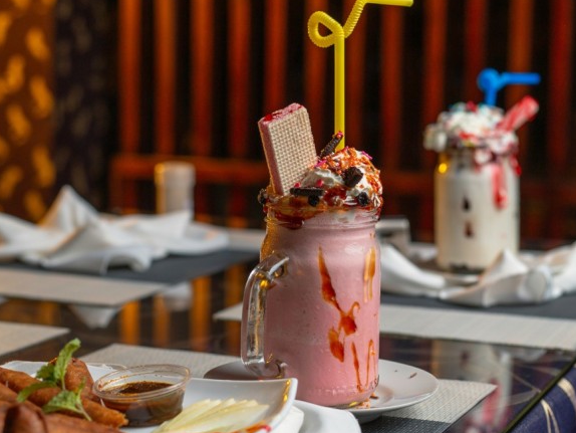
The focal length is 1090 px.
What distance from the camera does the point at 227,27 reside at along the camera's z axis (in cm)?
373

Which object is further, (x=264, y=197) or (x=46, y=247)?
(x=46, y=247)

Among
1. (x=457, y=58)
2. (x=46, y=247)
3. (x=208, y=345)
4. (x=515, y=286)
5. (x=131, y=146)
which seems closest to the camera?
(x=208, y=345)

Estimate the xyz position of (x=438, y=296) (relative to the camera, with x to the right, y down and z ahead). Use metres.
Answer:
(0.22, 0.12, 1.58)

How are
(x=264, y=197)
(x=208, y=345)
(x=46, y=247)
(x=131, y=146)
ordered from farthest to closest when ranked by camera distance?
(x=131, y=146) → (x=46, y=247) → (x=208, y=345) → (x=264, y=197)

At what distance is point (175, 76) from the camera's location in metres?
3.53

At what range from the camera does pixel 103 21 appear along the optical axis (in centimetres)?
379

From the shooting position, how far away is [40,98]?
3.59m

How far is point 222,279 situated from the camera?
1713mm

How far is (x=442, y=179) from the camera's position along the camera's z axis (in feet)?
5.51

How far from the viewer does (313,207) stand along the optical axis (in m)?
0.95

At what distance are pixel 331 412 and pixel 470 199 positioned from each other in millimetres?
844

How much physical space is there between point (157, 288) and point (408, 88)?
8.30 ft

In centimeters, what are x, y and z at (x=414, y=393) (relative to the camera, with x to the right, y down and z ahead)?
(12, 16, 99)

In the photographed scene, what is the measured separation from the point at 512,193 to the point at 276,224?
0.78 meters

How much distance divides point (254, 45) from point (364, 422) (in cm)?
314

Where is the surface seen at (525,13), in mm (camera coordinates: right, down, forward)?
(665, -568, 3066)

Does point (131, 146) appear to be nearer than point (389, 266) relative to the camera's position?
No

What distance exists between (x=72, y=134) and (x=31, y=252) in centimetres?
193

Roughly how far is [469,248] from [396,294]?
6.0 inches

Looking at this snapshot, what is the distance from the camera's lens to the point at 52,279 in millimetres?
1679

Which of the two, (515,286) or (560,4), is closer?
(515,286)

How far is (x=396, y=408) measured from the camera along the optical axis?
93cm
